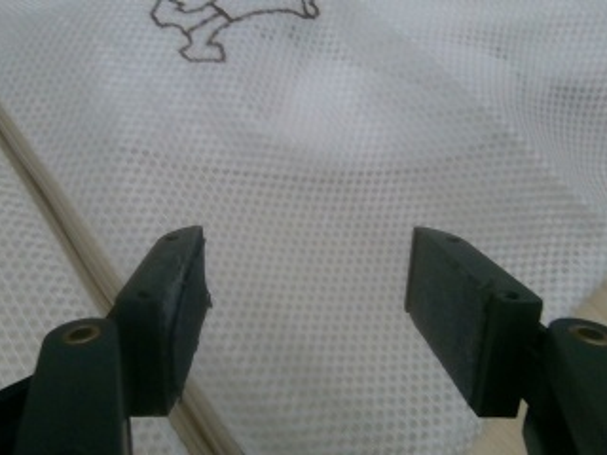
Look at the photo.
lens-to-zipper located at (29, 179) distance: 174 millimetres
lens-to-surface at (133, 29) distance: 218 millimetres
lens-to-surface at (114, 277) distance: 161 millimetres
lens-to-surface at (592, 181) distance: 229 millimetres
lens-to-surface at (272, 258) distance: 178 millimetres
